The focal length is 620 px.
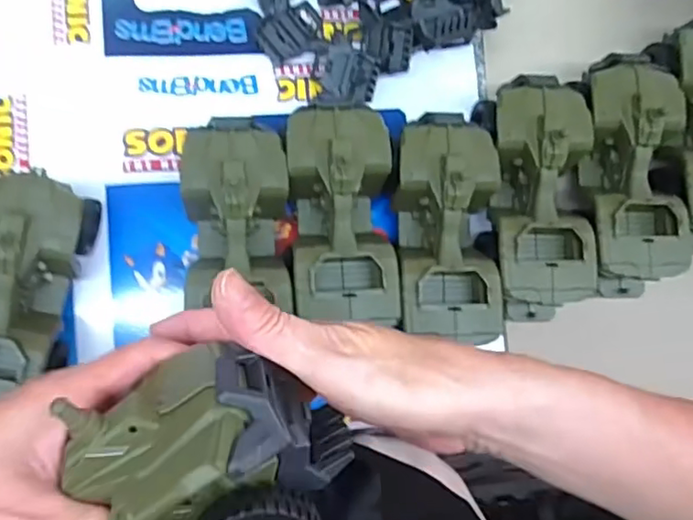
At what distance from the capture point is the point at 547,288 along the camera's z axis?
482 millimetres

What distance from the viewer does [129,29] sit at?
508 millimetres

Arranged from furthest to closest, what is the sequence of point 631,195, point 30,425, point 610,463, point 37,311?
point 631,195
point 37,311
point 610,463
point 30,425

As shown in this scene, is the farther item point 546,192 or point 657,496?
point 546,192

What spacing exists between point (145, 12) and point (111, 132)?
106mm

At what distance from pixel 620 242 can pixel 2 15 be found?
52.9 cm

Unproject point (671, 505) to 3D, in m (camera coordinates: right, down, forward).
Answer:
(0.142, 0.108, 0.276)

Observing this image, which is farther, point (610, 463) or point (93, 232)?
point (93, 232)

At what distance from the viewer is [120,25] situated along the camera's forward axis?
1.660 feet

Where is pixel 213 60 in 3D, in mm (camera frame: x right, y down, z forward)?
(-113, -169, 521)

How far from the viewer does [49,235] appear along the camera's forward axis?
0.426 metres

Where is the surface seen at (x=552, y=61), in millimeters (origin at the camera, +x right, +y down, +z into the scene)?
(213, -205, 646)

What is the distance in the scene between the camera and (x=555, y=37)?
64.3cm

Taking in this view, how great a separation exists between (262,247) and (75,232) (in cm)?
13.9

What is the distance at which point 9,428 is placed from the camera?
228 millimetres

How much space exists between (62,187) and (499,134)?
331 millimetres

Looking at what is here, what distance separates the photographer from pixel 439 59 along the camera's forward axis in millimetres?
646

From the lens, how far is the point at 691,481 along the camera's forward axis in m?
0.266

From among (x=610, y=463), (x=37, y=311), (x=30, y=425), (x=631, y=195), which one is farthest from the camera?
(x=631, y=195)

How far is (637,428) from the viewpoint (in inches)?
9.83

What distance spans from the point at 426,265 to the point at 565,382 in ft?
0.778

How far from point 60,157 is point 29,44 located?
0.098 meters

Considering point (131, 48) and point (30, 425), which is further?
point (131, 48)
